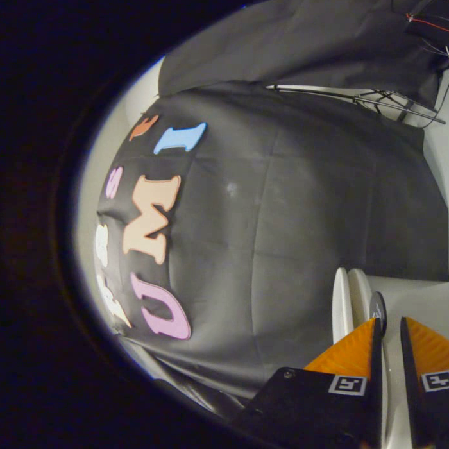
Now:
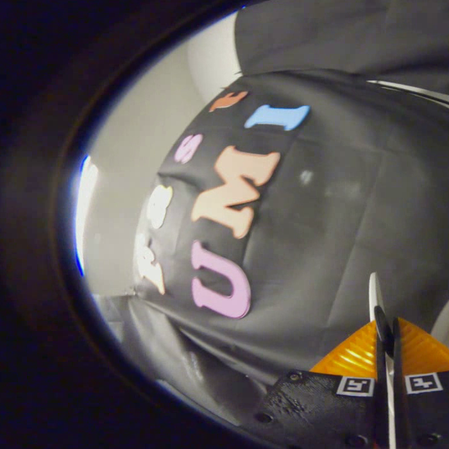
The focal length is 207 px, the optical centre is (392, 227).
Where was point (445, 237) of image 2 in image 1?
[334, 232]
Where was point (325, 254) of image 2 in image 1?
[232, 266]
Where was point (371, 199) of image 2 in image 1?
[259, 207]
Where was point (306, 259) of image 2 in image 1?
[220, 273]
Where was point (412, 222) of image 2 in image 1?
[298, 223]
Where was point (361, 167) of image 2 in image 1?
[249, 177]
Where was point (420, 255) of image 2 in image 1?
[312, 254]
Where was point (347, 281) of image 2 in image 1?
[255, 289]
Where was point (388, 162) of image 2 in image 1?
[272, 168]
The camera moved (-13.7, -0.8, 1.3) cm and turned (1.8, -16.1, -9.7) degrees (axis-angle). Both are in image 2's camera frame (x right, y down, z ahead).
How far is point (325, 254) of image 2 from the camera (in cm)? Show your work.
In image 1: (232, 266)
Lens distortion: too large to triangulate
Depth ≈ 50.3 cm
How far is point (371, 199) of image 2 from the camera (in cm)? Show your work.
In image 1: (259, 207)
Lens distortion: too large to triangulate
Depth ≈ 51.8 cm
